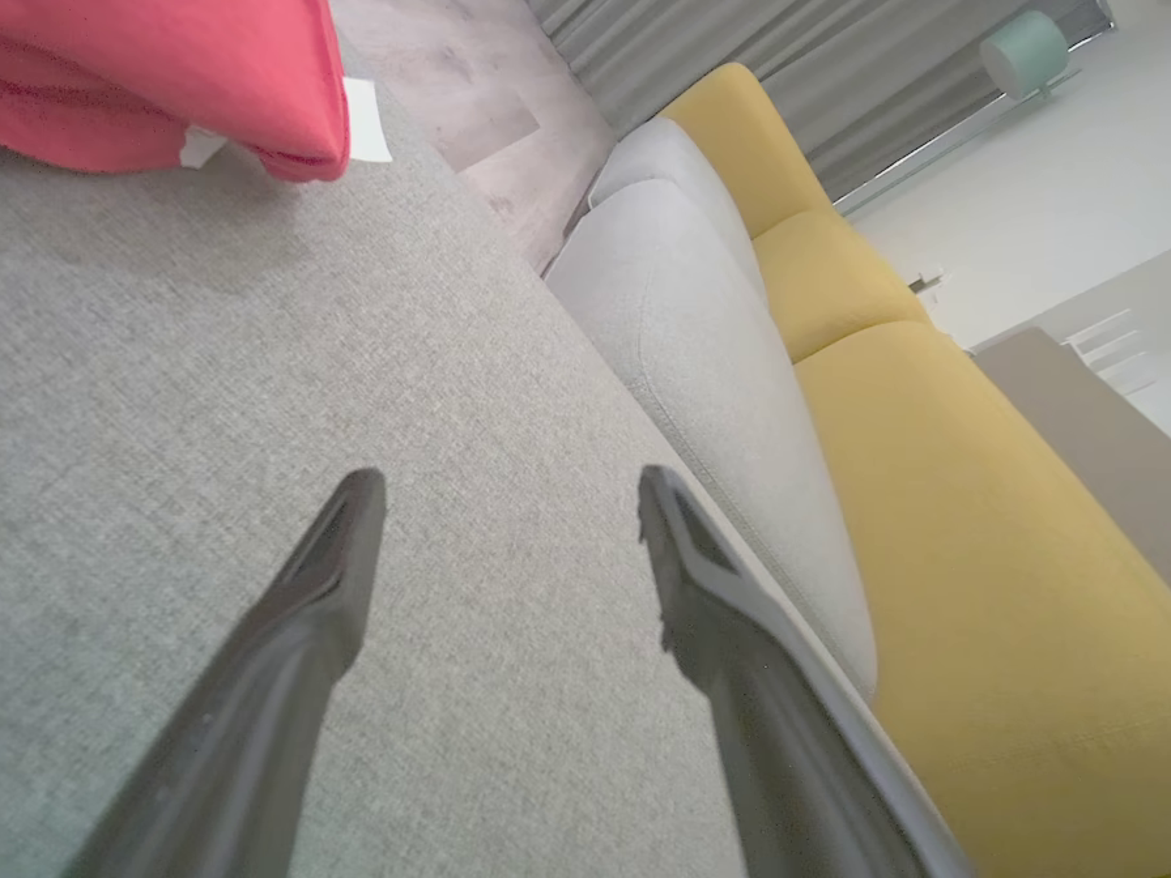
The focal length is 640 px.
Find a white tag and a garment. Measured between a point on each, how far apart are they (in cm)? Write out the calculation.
White tag: pixel (366, 124), depth ≈ 19.8 cm
Garment: pixel (58, 46), depth ≈ 12.3 cm
Difference across the image ≈ 4.9 cm
Depth difference = 19.8 − 12.3 = 7.5 cm
Total distance = √(difference across the image² + depth difference²) = √(4.9² + 7.5²) = 9.0 cm
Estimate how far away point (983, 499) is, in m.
0.939
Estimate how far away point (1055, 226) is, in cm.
185.5
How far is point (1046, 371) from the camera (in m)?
1.480
